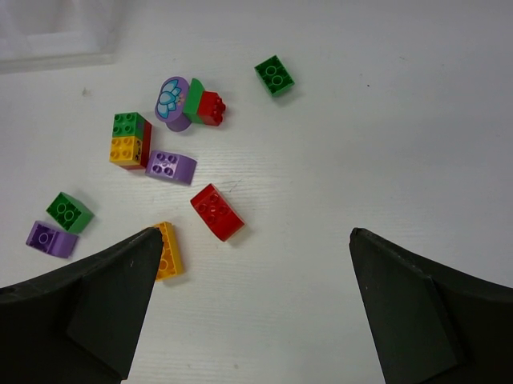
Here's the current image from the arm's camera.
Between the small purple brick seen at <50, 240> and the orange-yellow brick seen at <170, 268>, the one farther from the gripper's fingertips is the small purple brick.
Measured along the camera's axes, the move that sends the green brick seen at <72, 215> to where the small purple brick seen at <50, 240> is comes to 3cm left, 3cm down and 0cm back.
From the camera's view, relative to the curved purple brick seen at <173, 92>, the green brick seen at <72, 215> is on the left.
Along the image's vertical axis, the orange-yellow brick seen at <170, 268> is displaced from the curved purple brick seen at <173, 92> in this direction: down.
